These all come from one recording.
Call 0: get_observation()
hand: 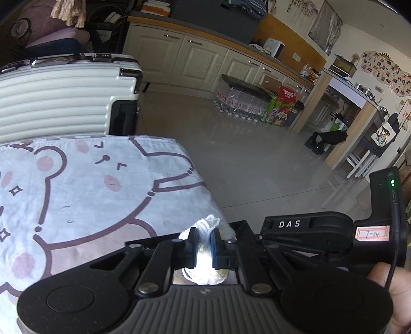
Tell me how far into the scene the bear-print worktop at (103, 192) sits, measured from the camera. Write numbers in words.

Thirty-three centimetres.

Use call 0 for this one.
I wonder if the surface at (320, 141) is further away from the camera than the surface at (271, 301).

Yep.

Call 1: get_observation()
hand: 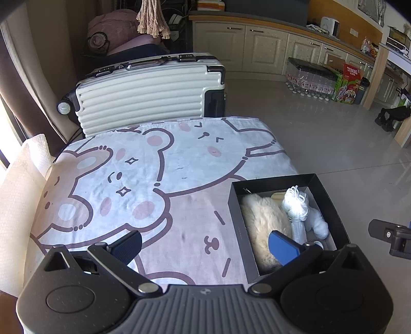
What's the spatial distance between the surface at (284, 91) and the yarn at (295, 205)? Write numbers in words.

One hundred twenty-four centimetres.

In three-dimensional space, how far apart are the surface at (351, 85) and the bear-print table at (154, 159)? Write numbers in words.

One hundred seventy-one centimetres.

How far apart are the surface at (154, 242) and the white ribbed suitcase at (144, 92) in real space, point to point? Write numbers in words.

Forty-two centimetres.

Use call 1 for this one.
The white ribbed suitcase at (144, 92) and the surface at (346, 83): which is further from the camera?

The surface at (346, 83).

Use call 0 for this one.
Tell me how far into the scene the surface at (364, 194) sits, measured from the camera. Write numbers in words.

One hundred forty-five centimetres.

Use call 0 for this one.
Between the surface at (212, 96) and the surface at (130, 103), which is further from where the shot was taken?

The surface at (212, 96).

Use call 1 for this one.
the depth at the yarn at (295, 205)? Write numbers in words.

Thirty-two centimetres.

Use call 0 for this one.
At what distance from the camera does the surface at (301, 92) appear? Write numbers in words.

One hundred seventy-one centimetres.

